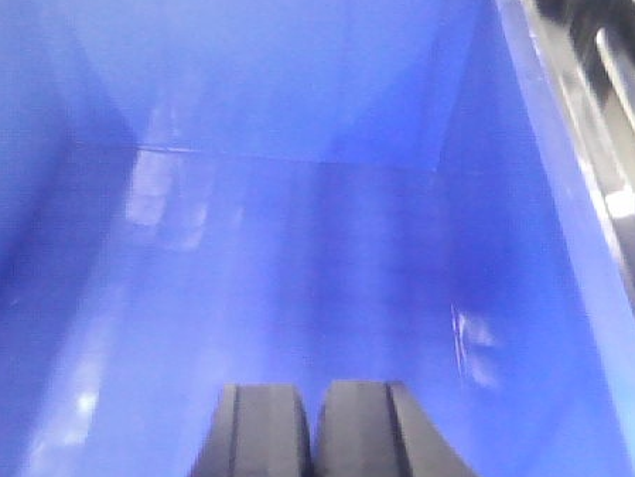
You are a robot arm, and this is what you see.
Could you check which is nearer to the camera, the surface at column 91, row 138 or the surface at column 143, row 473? Pretty sure it's the surface at column 143, row 473.
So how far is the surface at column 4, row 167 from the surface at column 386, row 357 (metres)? Straight line: 0.281m.
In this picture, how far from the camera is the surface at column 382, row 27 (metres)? 0.530m or so.
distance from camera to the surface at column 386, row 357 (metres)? About 0.444m from the camera.
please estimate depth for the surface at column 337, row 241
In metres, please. I'd estimate 0.520m.
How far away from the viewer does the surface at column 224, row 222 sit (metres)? 0.527m or so.
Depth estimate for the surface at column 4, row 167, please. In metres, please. 0.469m from the camera.
